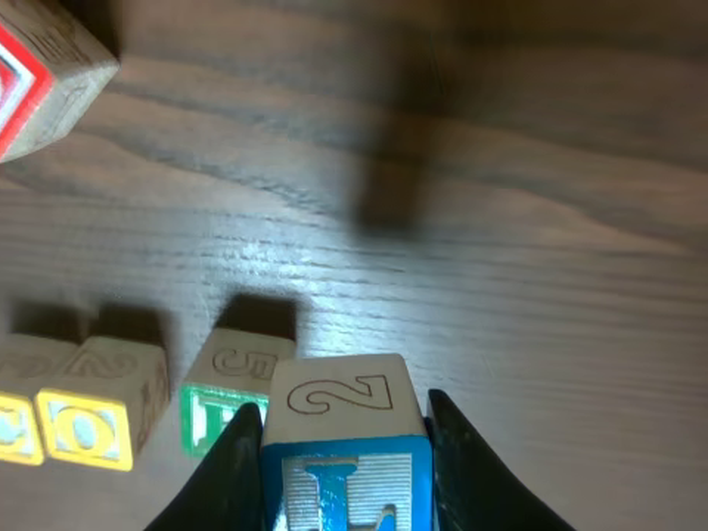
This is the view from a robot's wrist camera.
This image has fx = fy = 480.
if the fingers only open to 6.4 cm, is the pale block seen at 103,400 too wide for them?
No.

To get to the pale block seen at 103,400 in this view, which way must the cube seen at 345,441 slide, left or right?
left

